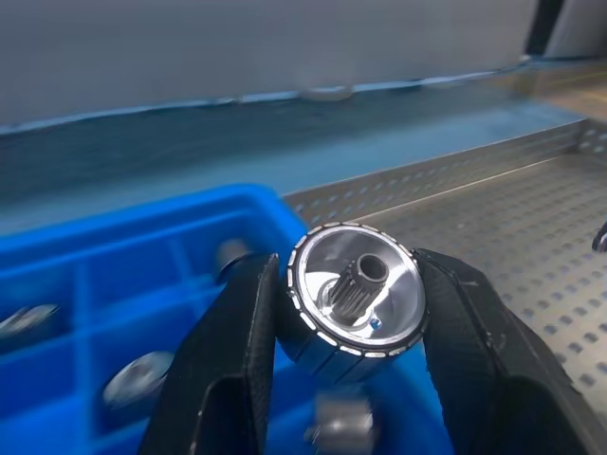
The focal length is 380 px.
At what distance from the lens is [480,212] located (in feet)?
1.106

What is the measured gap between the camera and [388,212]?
1.086 feet

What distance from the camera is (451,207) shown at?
0.344 meters

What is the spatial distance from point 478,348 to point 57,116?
1.868 feet

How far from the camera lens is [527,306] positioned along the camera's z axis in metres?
0.240

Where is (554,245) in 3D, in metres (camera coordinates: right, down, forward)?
(0.201, 0.013, 0.296)

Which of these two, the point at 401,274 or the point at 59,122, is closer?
the point at 401,274

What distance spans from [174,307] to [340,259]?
112 mm

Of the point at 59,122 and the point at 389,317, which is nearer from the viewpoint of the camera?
the point at 389,317

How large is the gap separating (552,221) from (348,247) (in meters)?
0.306

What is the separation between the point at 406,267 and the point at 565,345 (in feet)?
0.603

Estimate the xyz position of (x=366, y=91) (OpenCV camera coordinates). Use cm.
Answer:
(10.7, -24.5, 64.7)

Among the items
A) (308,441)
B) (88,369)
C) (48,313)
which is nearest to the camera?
(308,441)

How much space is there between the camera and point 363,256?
0.289 feet

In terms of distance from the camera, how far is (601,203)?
1.157 feet

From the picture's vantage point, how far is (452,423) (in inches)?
2.85

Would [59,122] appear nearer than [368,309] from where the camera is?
No

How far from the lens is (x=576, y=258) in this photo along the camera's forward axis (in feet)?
0.926

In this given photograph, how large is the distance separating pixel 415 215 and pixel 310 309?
267 millimetres

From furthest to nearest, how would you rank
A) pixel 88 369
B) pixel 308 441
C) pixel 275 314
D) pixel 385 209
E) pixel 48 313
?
pixel 385 209 → pixel 48 313 → pixel 88 369 → pixel 308 441 → pixel 275 314

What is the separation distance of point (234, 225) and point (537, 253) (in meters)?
0.234

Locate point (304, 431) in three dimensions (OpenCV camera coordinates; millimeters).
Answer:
(0, 77, 140)

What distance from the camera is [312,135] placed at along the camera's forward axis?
483 millimetres
